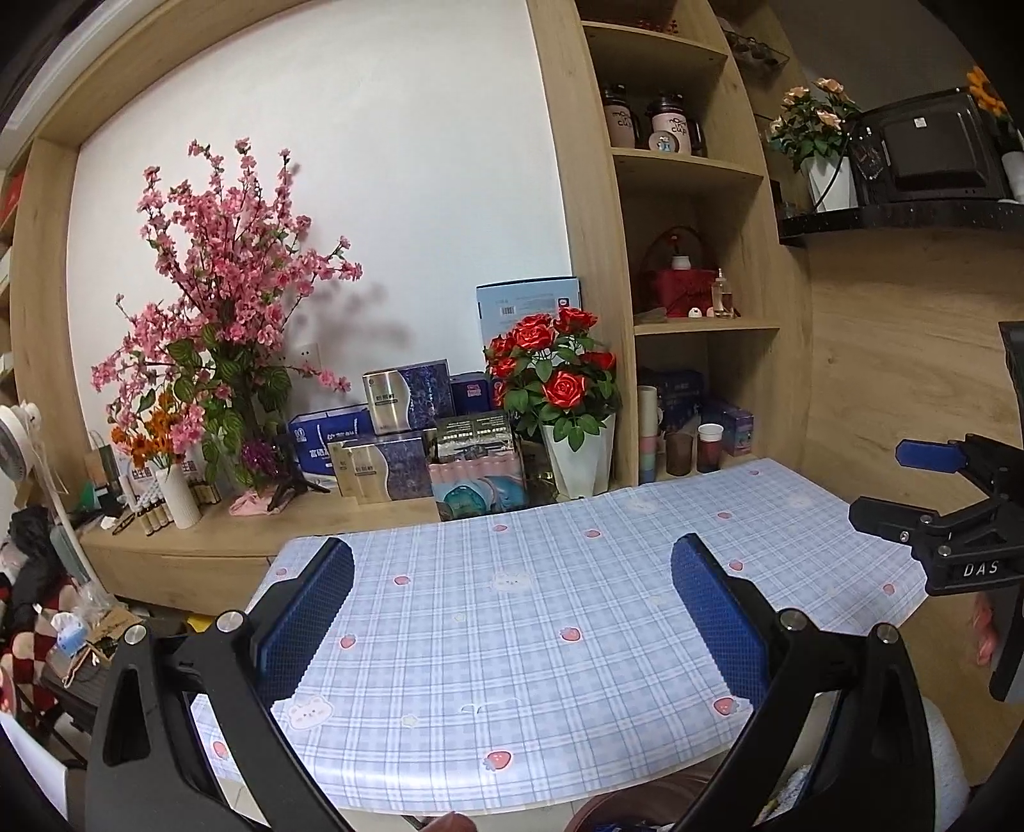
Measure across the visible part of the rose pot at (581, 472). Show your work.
True span ≈ 13.7 cm
Edge pixels: (551, 463), (611, 453)
Span in the image = sqrt((611 - 551)^2 + (463 - 453)^2) = 61 px
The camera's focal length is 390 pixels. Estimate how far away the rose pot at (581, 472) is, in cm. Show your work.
Distance from the camera = focal length * true span / span in the image = 390 * 13.7 / 61 = 87.6 cm
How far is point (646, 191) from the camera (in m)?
0.89
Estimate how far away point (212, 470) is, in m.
0.95
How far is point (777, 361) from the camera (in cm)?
80.9
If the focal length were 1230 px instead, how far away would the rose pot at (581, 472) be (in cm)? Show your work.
Distance from the camera = focal length * true span / span in the image = 1230 * 13.7 / 61 = 276.2 cm
